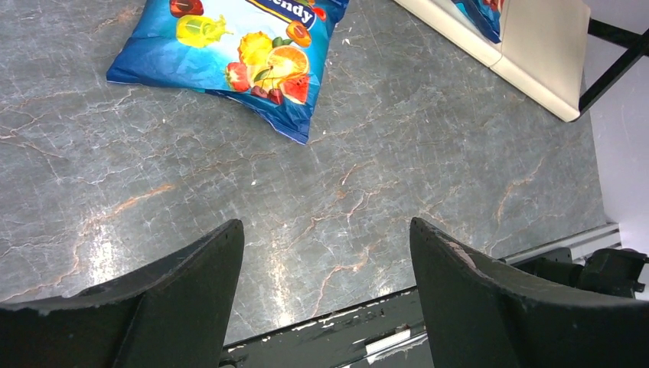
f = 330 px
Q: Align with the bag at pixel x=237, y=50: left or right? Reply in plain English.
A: With respect to the fingers, the bag at pixel x=237, y=50 is located on the left.
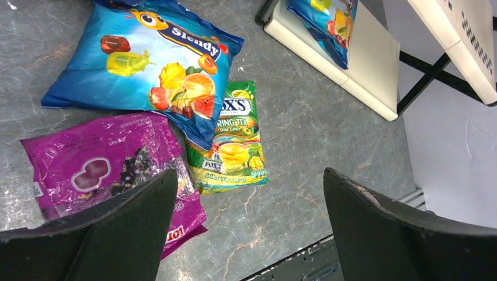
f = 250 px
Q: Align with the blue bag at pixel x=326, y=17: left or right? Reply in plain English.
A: With respect to the fingers, the blue bag at pixel x=326, y=17 is located on the right.
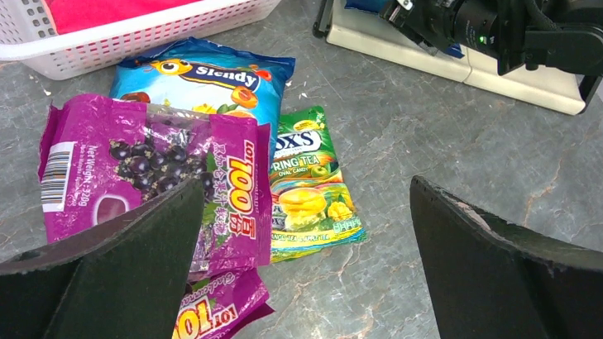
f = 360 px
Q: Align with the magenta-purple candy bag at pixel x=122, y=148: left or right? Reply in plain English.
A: With respect to the fingers, the magenta-purple candy bag at pixel x=122, y=148 is located on the left.
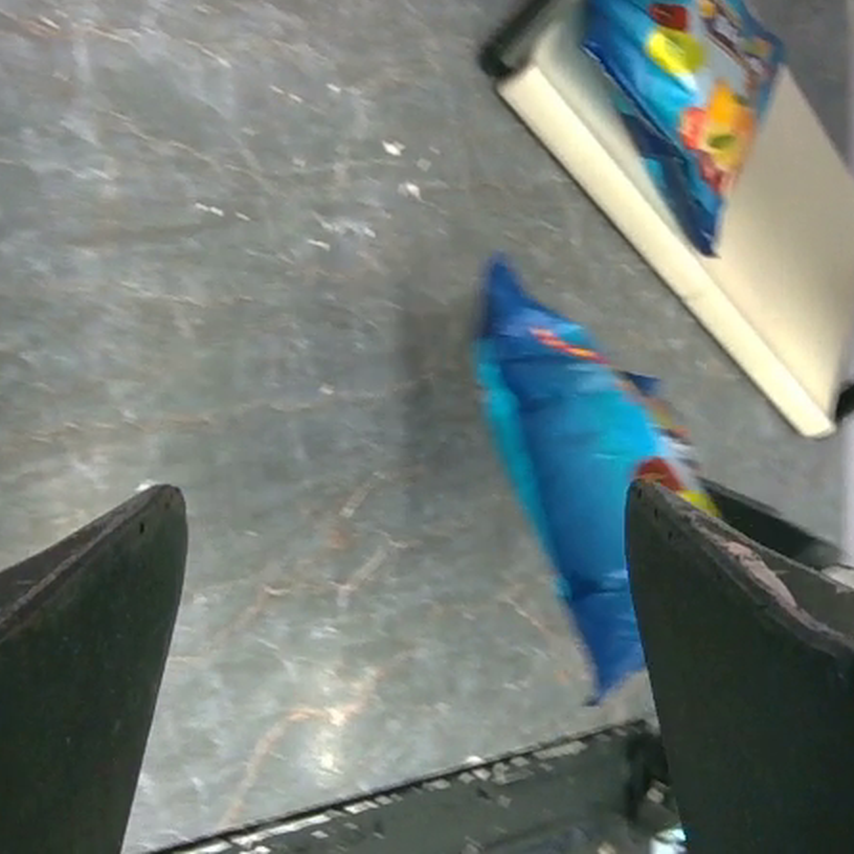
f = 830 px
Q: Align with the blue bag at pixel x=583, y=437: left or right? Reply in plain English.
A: With respect to the fingers, the blue bag at pixel x=583, y=437 is located on the right.
